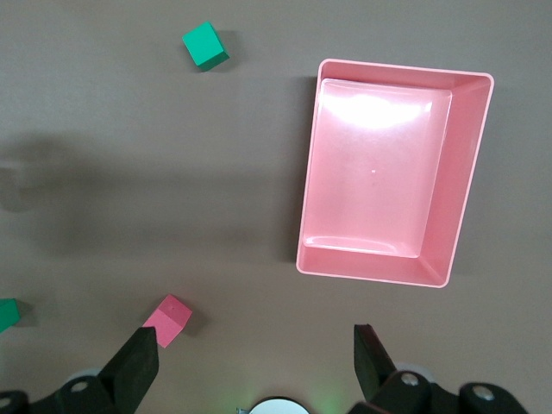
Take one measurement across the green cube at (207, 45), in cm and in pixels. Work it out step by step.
Actual size ≈ 4.9 cm
Edges: (191, 54), (219, 39)
Apparent size = √((219 − 191)² + (54 − 39)²) = 32 px
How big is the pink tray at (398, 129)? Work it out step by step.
Actual size ≈ 32.9 cm
Edges: (382, 281), (407, 66)
Apparent size = √((407 − 382)² + (281 − 66)²) = 216 px
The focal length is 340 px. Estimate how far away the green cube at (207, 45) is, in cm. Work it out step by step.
Distance from the camera = focal length × actual size / apparent size = 340 × 4.9 / 32 = 52.1 cm
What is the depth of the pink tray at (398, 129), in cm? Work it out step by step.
Distance from the camera = focal length × actual size / apparent size = 340 × 32.9 / 216 = 51.8 cm
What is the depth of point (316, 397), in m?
0.71
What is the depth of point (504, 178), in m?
0.58
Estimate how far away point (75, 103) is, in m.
0.59
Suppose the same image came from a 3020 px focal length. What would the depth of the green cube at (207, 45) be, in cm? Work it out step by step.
Distance from the camera = focal length × actual size / apparent size = 3020 × 4.9 / 32 = 462.4 cm
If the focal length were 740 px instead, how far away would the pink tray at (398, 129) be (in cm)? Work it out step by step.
Distance from the camera = focal length × actual size / apparent size = 740 × 32.9 / 216 = 112.7 cm
